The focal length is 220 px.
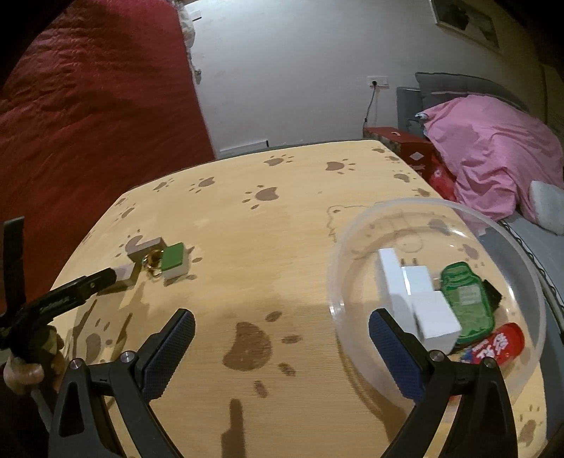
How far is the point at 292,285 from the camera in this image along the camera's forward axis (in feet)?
0.662

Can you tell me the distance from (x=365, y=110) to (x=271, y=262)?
1.716 m

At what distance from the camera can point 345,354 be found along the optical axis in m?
0.145

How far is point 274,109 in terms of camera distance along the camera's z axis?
55.65 inches

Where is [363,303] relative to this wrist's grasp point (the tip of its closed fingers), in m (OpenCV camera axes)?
(0.068, 0.011, 0.045)

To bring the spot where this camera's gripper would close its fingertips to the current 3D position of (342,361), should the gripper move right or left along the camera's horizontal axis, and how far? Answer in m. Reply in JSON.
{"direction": "right", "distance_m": 0.043}

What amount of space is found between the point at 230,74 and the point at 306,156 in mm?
1422

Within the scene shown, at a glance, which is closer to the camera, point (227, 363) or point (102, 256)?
point (227, 363)

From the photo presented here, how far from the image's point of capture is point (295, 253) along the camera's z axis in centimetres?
23.1

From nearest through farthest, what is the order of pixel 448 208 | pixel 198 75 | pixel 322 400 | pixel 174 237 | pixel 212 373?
pixel 322 400
pixel 212 373
pixel 448 208
pixel 174 237
pixel 198 75

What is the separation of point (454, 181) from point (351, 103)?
956mm

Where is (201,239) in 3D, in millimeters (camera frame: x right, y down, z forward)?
(-110, -12, 280)

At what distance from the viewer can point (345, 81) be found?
48.42 inches

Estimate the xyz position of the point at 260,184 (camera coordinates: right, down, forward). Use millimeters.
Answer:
(-39, -110, 364)

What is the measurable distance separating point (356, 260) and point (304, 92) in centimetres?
161.8

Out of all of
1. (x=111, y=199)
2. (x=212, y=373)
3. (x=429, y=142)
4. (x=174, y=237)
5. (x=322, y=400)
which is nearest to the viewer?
(x=322, y=400)

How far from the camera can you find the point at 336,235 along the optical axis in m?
0.241

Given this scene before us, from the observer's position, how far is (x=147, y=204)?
0.416 metres

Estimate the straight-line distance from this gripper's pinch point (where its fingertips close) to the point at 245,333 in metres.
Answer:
0.065

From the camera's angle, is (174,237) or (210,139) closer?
(174,237)

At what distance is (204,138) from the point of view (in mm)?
1407

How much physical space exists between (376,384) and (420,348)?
0.046 metres

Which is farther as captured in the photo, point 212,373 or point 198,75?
point 198,75

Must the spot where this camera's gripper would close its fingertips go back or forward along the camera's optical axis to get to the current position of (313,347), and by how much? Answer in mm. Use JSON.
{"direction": "forward", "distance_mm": 25}

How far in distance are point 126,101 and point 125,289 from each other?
839mm

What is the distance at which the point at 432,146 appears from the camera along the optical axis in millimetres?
1021

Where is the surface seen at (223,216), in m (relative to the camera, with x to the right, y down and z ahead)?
(-0.087, -0.047, 0.310)
